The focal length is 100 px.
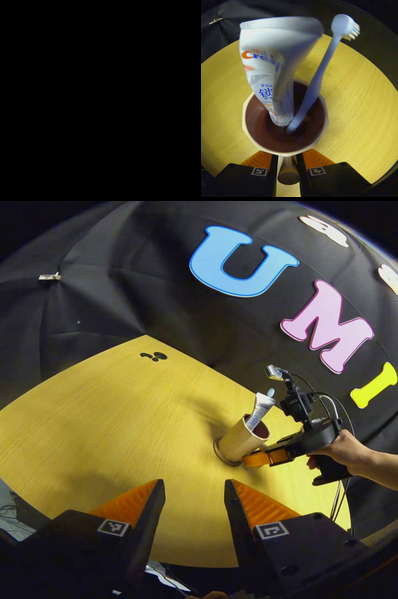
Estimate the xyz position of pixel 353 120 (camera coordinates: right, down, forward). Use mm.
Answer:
(123, 53, 181)

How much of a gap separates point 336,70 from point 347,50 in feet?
0.524

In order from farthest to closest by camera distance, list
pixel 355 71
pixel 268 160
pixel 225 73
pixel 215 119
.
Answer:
pixel 355 71, pixel 225 73, pixel 215 119, pixel 268 160

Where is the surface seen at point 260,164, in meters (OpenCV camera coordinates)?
(-0.036, 0.076, 0.067)

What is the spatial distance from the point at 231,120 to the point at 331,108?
0.215 m

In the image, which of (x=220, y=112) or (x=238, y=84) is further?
(x=238, y=84)

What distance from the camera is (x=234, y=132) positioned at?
0.493ft

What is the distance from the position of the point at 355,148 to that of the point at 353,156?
0.85 inches

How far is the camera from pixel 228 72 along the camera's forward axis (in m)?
0.210

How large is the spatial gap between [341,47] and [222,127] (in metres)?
0.467

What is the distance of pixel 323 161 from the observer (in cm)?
7.8

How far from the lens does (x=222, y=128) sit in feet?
0.489

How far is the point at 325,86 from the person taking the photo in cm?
20.9

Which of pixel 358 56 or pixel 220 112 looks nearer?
pixel 220 112

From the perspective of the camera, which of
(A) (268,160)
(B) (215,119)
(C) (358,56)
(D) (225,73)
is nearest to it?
(A) (268,160)

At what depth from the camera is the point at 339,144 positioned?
0.159 metres

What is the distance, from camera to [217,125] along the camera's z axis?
0.149 metres

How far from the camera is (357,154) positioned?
14.8cm

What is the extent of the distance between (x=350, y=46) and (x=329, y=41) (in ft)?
0.327

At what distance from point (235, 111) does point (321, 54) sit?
11.50 inches

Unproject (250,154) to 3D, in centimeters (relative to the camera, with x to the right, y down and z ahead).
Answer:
(-9.2, 12.4, 13.6)

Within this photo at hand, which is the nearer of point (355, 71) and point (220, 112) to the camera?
point (220, 112)

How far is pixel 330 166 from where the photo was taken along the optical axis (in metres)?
0.063
